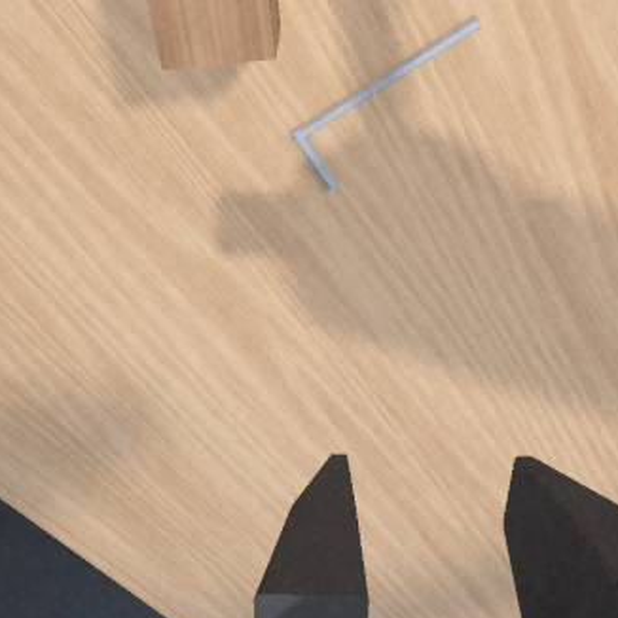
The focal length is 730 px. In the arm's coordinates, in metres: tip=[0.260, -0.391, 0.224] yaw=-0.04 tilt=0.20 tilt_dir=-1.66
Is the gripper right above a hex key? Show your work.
Hex key: pixel (370, 91)
Spot straight below the gripper: (370, 97)
Offset right in the picture: about -0.001 m
Offset up in the picture: about 0.005 m
Picture right, in the arm's axes = (cos(yaw), sin(yaw)) = (cos(-0.04), sin(-0.04)) = (0.999, -0.040)
Picture up, in the arm's axes = (-sin(yaw), cos(yaw)) = (0.040, 0.999)
Move = offset right * picture right + offset up * picture up = -0.001 * (0.999, -0.040) + 0.005 * (0.040, 0.999) = (-0.001, 0.005) m
Target = tip + move = (0.260, -0.391) + (-0.001, 0.005) = (0.259, -0.386) m
Distance to move = sqrt((-0.001)^2 + 0.005^2) = 0.005 m
Lined up (within 0.02 m)? 0.005 < 0.02, so yes
